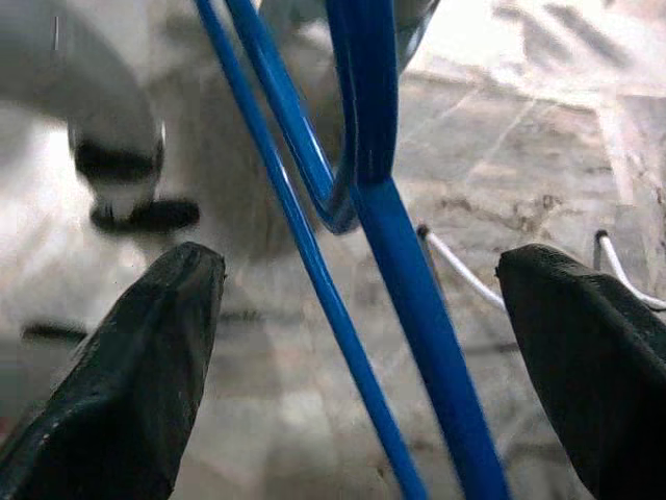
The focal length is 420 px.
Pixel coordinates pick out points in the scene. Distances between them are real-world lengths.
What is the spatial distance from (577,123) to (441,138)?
16.97 inches

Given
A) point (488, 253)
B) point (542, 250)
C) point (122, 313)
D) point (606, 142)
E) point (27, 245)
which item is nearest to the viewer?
point (122, 313)

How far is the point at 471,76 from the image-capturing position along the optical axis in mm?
1057

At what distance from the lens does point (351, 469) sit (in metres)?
0.776

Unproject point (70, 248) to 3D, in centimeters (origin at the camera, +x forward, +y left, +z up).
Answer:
(74.0, 46.5, -0.6)

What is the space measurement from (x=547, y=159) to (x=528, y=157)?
0.062m

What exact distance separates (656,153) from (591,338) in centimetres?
144.6

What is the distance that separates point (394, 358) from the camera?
837 millimetres

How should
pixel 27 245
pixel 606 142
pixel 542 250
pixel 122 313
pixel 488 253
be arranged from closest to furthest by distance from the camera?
pixel 122 313 → pixel 542 250 → pixel 27 245 → pixel 488 253 → pixel 606 142

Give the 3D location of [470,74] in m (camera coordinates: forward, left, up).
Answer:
(1.058, -0.349, 0.431)

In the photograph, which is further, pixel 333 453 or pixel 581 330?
pixel 333 453

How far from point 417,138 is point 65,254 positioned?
0.753 metres

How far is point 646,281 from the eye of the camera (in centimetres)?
105.7

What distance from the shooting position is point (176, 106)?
86.3 centimetres

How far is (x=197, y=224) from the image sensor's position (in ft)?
2.629

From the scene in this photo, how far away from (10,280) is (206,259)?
2.650 ft

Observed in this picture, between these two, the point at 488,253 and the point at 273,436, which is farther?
the point at 488,253

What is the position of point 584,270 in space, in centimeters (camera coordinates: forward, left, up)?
(7.9, -4.7, -0.5)

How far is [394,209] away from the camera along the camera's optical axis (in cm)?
10.2

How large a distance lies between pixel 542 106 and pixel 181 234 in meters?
0.958

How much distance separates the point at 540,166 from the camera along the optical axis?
3.448 feet

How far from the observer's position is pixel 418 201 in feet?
3.053

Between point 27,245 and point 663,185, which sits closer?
point 27,245
